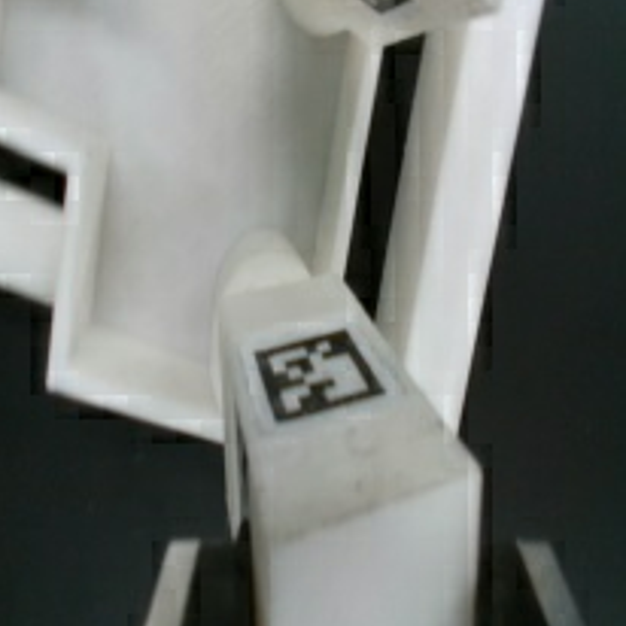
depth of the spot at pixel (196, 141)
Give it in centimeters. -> 14.7
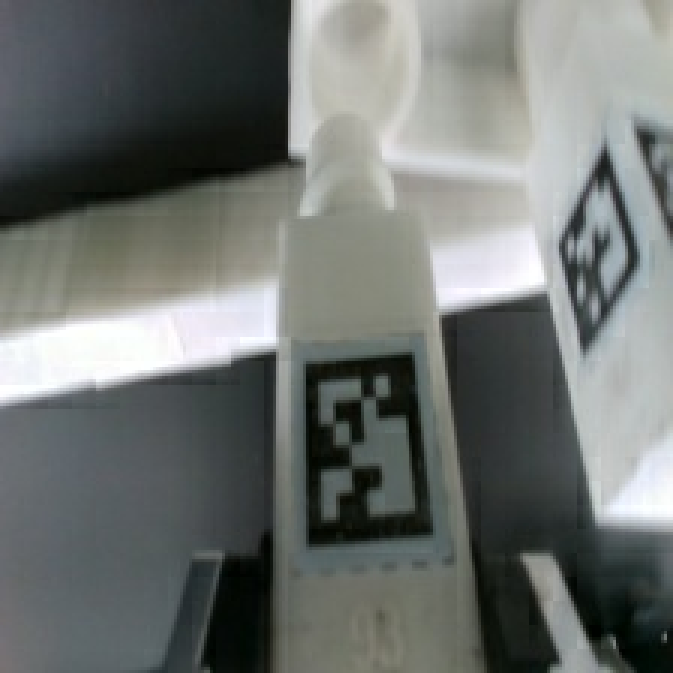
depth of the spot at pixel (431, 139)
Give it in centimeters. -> 14.0
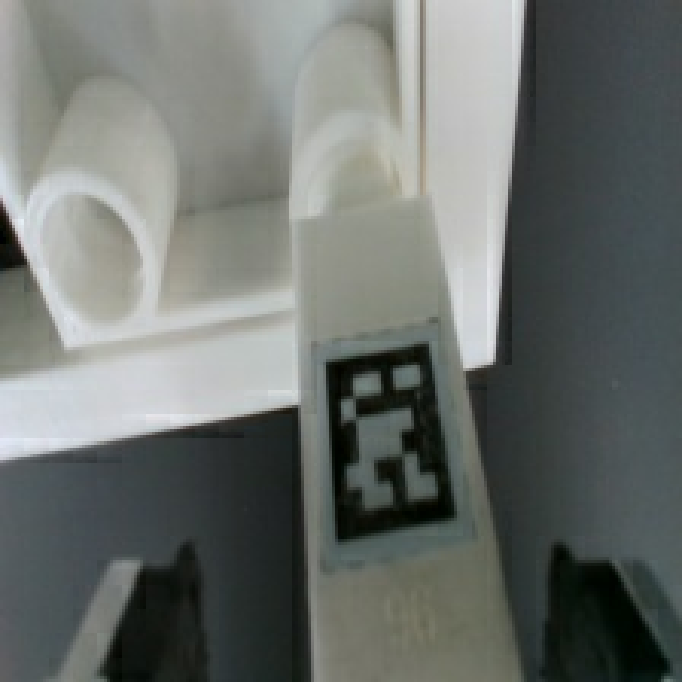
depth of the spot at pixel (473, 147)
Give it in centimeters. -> 11.6
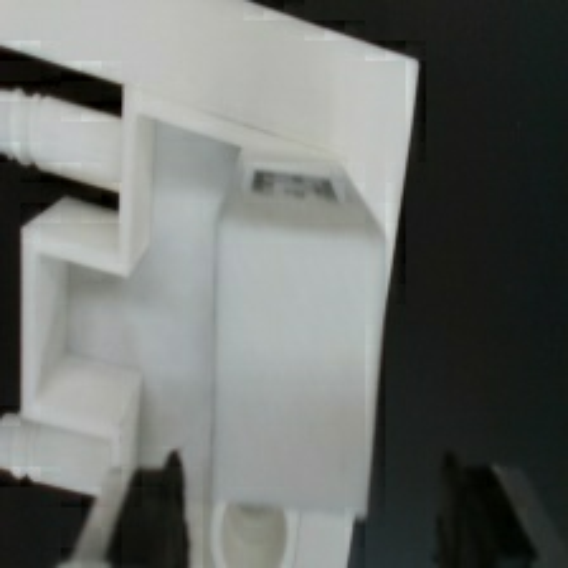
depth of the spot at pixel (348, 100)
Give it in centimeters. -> 12.9
